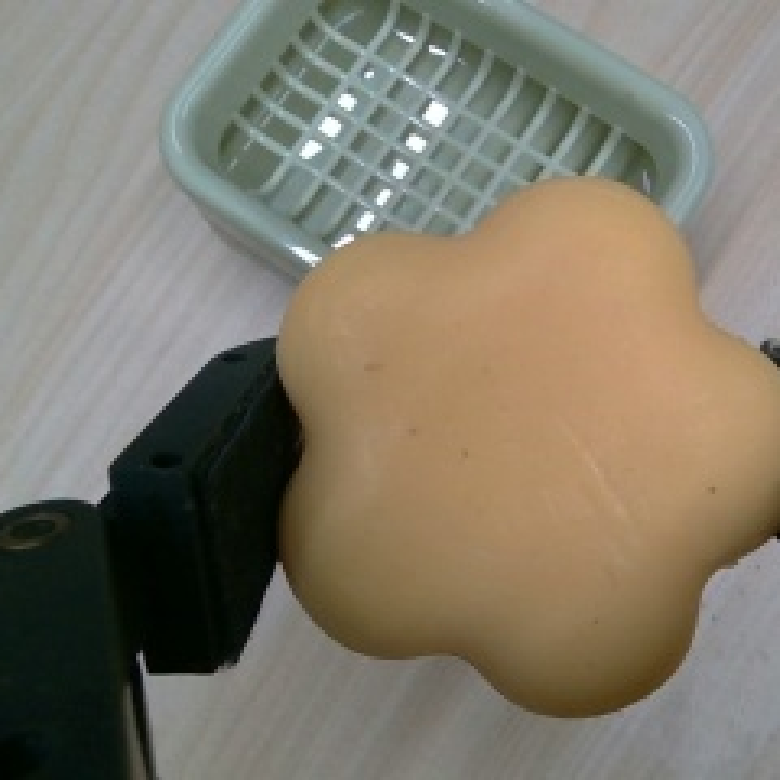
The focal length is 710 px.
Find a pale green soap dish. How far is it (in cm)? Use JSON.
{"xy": [368, 112], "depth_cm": 18.9}
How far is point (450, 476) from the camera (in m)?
0.08
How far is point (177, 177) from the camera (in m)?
0.17
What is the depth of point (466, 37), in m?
0.19
